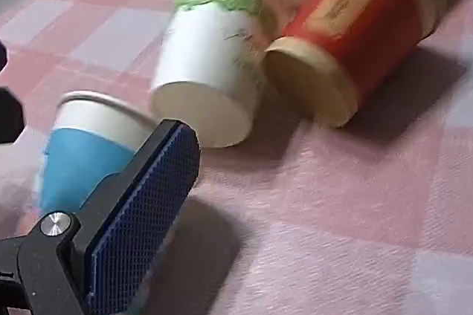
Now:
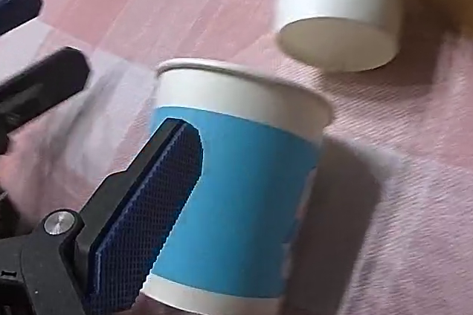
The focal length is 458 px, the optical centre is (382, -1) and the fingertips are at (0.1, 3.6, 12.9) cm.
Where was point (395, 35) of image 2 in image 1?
[249, 111]
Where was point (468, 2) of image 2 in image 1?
[313, 84]
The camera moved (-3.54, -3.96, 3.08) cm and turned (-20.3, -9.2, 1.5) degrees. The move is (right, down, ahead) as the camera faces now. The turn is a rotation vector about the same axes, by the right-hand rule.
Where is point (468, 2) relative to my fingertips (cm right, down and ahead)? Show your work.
Match in image 1: (313, 84)
Lens distortion: small
With the camera's turn undone = (313, 84) rotated by (20.3, 9.2, -1.5) degrees = (388, -80)
Shift in y = -80 - 2 = -82 px
Pixels from centre = -80 - (-1) = -79 px
Depth = (focal length * move down - pixels from centre * move ahead) / shift = (458 * (-3.96) - (-79) * 3.08) / (-82) = (-1813.68 - (-243.32)) / (-82) = -1570.36 / (-82) = 19.2 cm
Right of the camera = (x - centre x) * depth / focal length = (468 - 382) * 19.2 / 458 = 3.6 cm
Down from the camera = (y - centre y) * depth / focal length = (2 - (-1)) * 19.2 / 458 = 0.1 cm
Offset = (right, down, depth) - fingertips = (3.6, 0.1, 19.2) - (0.1, 3.6, 12.9) = (3.5, -3.5, 6.3) cm
Between the fingers? no
